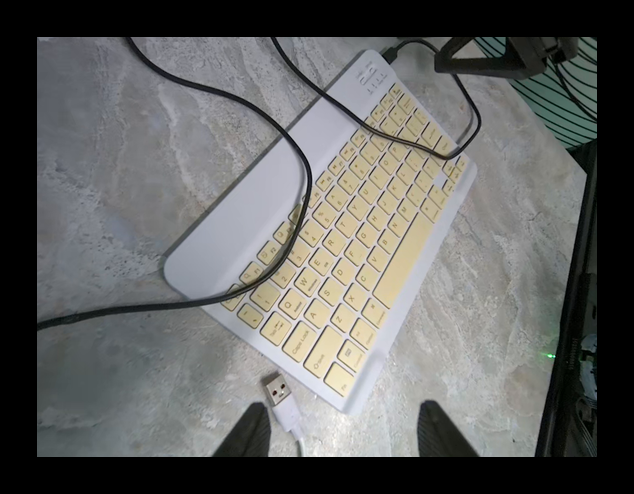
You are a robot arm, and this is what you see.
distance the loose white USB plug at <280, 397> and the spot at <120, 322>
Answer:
9.6 cm
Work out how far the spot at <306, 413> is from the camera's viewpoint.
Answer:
17.4 cm
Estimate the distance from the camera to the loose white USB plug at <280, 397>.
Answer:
17.1 cm
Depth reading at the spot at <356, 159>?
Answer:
22.2 cm
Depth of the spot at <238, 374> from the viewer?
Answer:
16.7 cm
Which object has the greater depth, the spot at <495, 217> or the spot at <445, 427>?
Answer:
the spot at <495, 217>
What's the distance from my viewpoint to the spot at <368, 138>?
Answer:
23.2 cm
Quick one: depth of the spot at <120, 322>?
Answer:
15.6 cm
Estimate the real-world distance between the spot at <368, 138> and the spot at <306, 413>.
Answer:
19.9 cm
